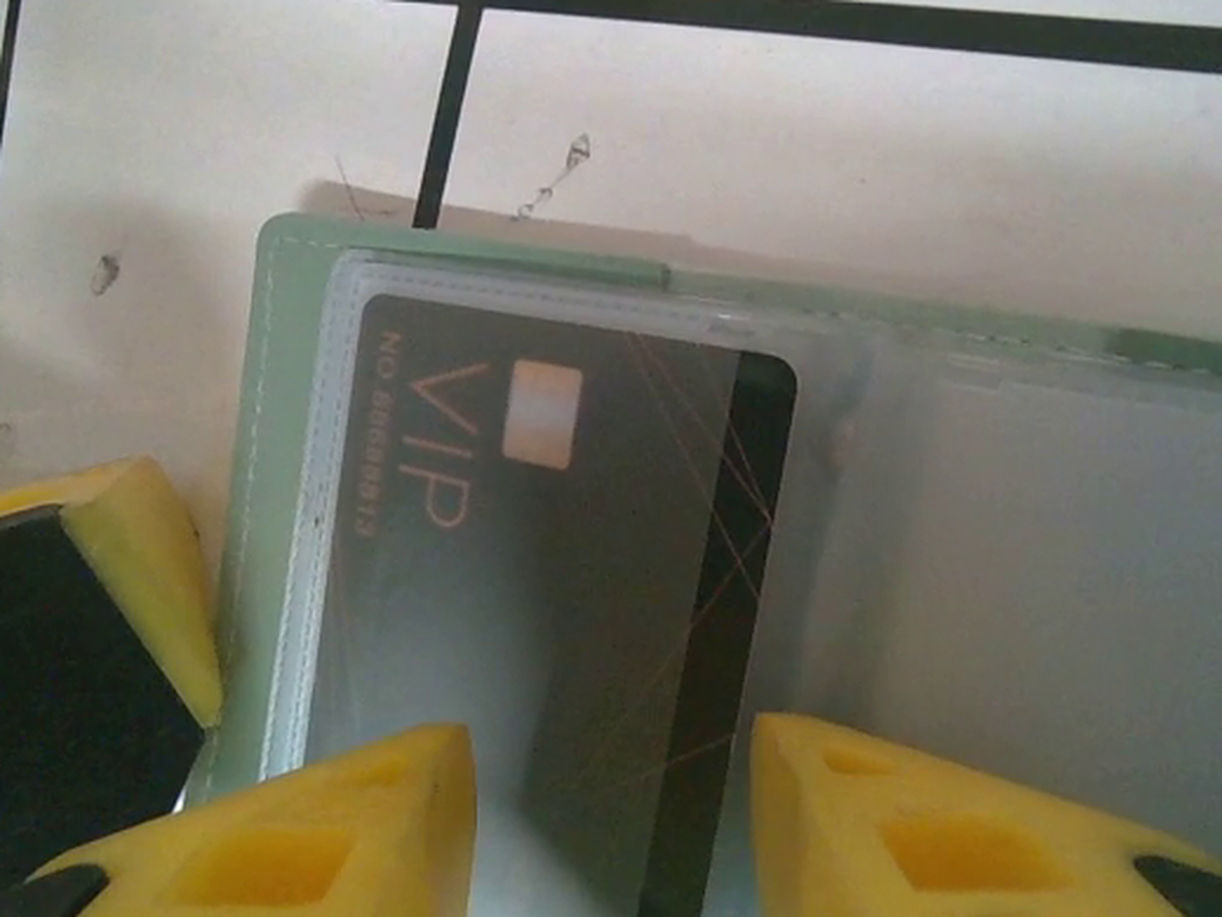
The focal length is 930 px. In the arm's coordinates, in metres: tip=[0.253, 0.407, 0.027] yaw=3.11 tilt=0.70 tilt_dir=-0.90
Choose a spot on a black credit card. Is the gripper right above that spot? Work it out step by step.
Black credit card: pixel (544, 558)
Going straight down, the gripper lands at: (638, 750)
Offset right in the image ≈ -0.011 m
Offset up in the image ≈ 0.021 m
Image right, in the arm's axes = (cos(yaw), sin(yaw)) = (cos(3.11), sin(3.11)) = (-1.000, 0.032)
Image up, in the arm's axes = (-sin(yaw), cos(yaw)) = (-0.032, -1.000)
Move = offset right · image right + offset up · image up = -0.011 · (-1.000, 0.032) + 0.021 · (-0.032, -1.000) = (0.010, -0.021) m
Goal = tip + move = (0.253, 0.407) + (0.010, -0.021) = (0.263, 0.386) m
Length of the move = √(0.010² + (-0.021)²) = 0.023 m
Lined up (within 0.02 m)? 0.023 ≥ 0.02, so no
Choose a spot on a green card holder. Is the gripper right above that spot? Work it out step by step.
Green card holder: pixel (280, 438)
Going straight down, the gripper lands at: (638, 750)
Offset right in the image ≈ -0.052 m
Offset up in the image ≈ 0.035 m
Image right, in the arm's axes = (cos(yaw), sin(yaw)) = (cos(3.11), sin(3.11)) = (-1.000, 0.032)
Image up, in the arm's axes = (-sin(yaw), cos(yaw)) = (-0.032, -1.000)
Move = offset right · image right + offset up · image up = -0.052 · (-1.000, 0.032) + 0.035 · (-0.032, -1.000) = (0.051, -0.037) m
Goal = tip + move = (0.253, 0.407) + (0.051, -0.037) = (0.304, 0.370) m
Length of the move = √(0.051² + (-0.037)²) = 0.063 m
Lined up (within 0.02 m)? 0.063 ≥ 0.02, so no
